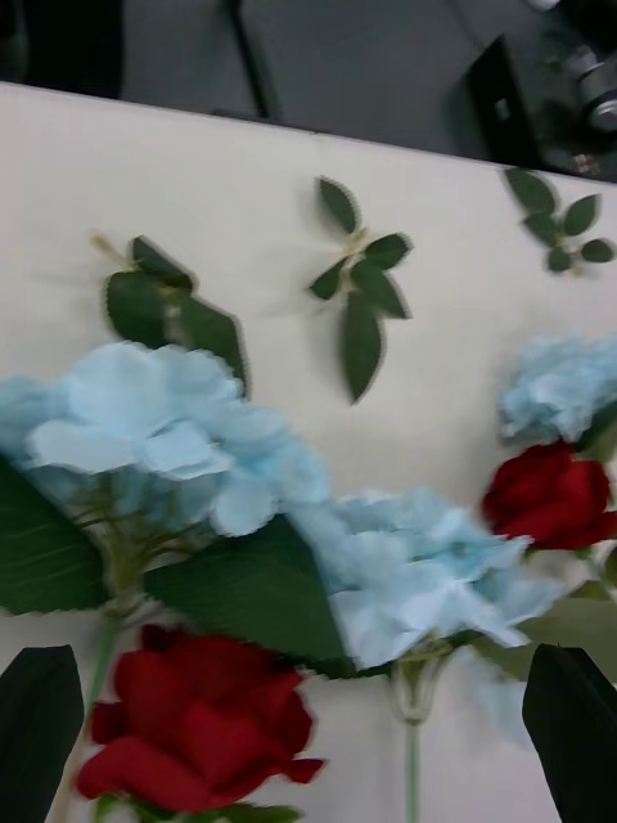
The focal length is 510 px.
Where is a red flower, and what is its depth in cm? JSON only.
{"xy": [193, 727], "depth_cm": 18.5}
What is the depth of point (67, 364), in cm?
25.1
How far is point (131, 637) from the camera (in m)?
0.232
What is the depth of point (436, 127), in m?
1.925
